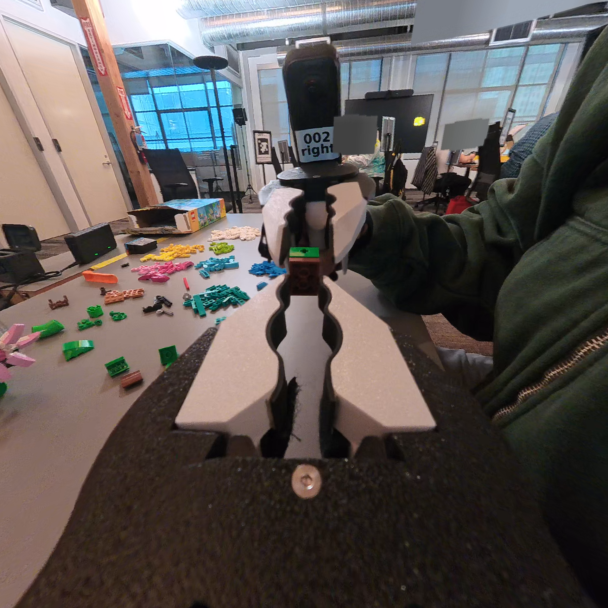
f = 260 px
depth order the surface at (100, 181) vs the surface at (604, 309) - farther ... the surface at (100, 181)
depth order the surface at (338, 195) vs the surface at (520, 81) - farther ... the surface at (520, 81)
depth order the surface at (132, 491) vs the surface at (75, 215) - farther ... the surface at (75, 215)
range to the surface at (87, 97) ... 3.86 m
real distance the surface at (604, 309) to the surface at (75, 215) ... 5.17 m
